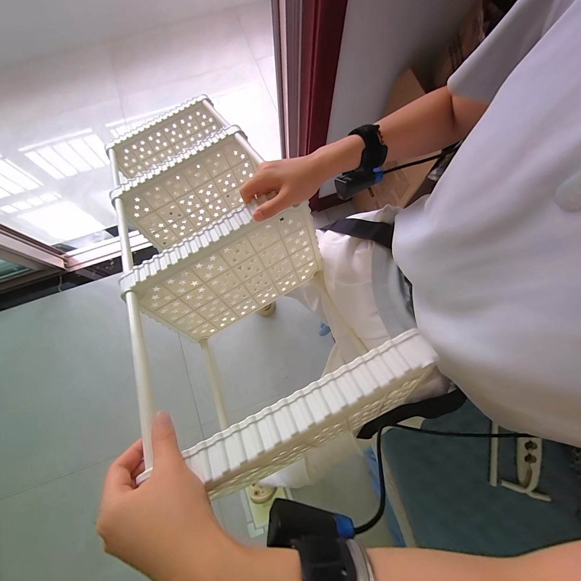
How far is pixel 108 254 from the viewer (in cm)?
116.9

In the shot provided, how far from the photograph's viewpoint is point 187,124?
623 millimetres

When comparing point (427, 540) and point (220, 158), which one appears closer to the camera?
point (220, 158)

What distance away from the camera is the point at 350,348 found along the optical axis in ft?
1.488

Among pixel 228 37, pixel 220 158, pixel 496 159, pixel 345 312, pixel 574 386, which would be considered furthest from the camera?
pixel 228 37

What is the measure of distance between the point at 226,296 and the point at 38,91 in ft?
5.758

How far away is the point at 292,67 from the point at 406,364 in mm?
821

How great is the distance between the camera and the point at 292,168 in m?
0.320

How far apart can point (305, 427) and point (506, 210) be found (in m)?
0.214

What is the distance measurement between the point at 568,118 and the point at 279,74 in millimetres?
832

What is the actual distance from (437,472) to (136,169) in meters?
1.049

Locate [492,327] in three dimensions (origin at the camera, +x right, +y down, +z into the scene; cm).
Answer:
(15.2, 2.8, 19.5)

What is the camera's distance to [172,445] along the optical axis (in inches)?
8.37

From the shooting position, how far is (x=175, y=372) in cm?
100.0

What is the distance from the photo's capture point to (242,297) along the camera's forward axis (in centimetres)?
43.7

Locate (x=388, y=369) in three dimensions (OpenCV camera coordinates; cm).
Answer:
(8.3, 6.7, 21.8)

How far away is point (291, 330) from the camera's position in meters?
1.136

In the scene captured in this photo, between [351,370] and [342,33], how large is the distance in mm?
771

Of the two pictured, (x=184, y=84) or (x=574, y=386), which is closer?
(x=574, y=386)

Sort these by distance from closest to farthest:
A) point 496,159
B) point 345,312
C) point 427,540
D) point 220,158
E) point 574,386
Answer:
point 574,386 < point 496,159 < point 345,312 < point 220,158 < point 427,540

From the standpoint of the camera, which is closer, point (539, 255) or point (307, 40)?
point (539, 255)

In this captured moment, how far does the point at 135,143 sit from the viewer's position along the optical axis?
60.5cm

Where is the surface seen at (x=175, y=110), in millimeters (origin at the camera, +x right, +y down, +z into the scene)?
(-272, -424, 609)
